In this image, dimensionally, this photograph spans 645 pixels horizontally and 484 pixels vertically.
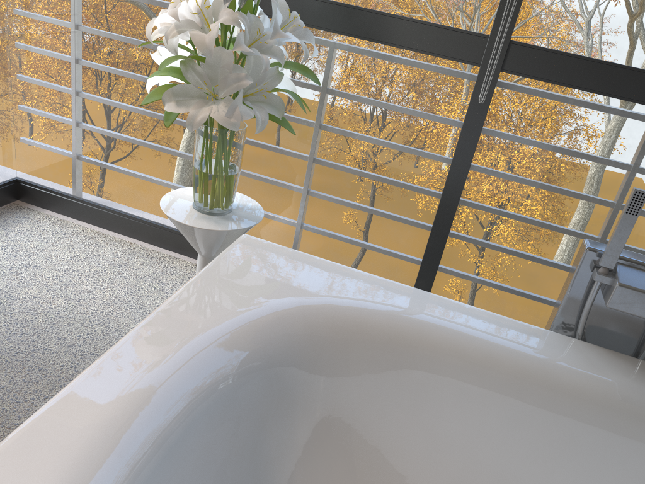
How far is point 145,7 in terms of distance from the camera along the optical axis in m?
13.4

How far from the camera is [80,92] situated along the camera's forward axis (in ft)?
20.9

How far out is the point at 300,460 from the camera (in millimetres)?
1206

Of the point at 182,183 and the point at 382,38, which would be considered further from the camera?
the point at 182,183

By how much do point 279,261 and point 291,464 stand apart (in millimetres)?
469

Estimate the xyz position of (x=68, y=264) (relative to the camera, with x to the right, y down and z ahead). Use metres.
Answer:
(-0.96, 0.11, 2.11)

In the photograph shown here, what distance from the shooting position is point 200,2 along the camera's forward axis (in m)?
1.34

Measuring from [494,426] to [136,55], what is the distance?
35.5 meters

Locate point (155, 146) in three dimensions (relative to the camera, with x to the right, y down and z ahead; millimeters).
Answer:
(-1858, -998, 6206)

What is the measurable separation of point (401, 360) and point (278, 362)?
0.92ft

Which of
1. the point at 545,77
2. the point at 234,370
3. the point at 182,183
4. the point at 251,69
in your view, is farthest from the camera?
the point at 182,183

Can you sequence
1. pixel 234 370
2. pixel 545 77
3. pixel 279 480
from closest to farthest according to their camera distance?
pixel 234 370 → pixel 279 480 → pixel 545 77

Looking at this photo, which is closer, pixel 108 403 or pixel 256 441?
pixel 108 403

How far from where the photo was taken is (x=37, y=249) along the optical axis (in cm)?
217

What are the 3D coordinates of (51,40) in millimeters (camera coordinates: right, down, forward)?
(-17442, -12586, 35929)

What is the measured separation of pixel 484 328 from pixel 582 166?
32580 millimetres

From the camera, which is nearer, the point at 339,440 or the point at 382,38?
the point at 339,440

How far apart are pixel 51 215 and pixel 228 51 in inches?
58.3

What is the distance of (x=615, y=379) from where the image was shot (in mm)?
1208

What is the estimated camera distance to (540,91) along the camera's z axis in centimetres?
464

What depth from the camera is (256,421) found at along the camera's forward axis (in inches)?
44.6

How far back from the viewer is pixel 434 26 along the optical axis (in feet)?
5.63

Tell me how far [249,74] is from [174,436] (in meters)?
0.91
